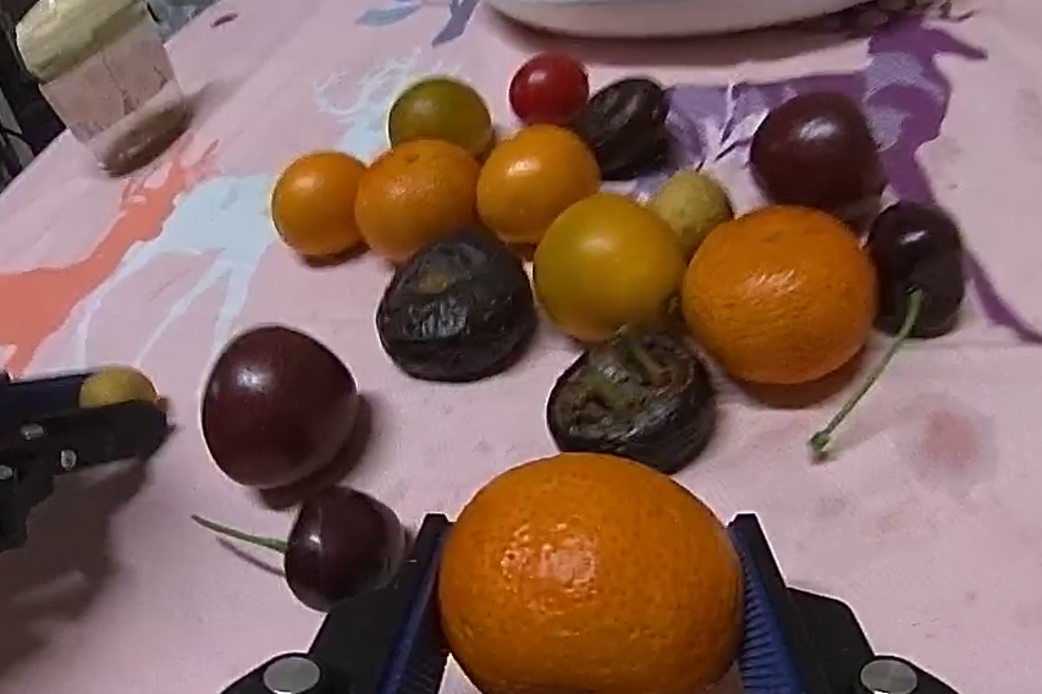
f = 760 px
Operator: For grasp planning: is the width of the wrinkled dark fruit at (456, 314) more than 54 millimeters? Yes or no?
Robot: No.
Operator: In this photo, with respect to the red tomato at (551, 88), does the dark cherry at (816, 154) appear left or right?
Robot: Right.
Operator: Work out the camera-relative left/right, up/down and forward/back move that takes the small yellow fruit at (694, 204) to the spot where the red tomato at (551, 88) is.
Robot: 42 millimeters to the left, 58 millimeters up and 74 millimeters forward.
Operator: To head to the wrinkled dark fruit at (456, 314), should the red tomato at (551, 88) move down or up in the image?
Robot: Down.
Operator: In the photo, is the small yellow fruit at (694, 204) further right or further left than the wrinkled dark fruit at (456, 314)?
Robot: Right.
